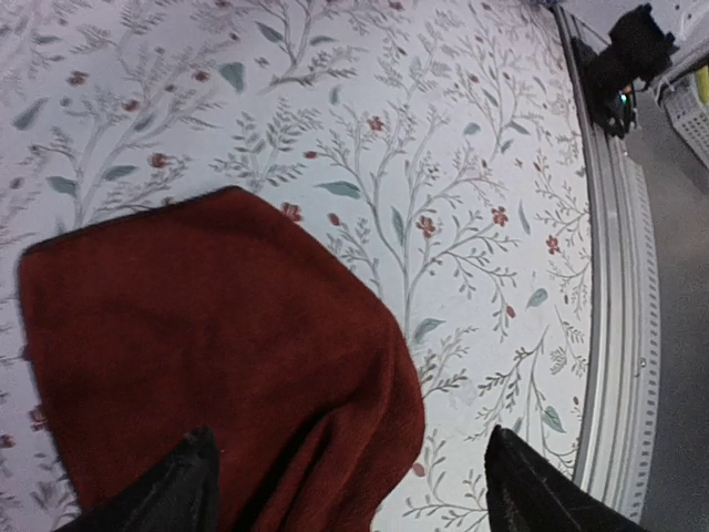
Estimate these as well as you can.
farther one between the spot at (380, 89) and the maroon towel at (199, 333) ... The spot at (380, 89).
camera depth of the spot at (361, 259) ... 24 centimetres.
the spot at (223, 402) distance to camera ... 18 centimetres.
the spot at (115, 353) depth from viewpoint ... 17 centimetres.
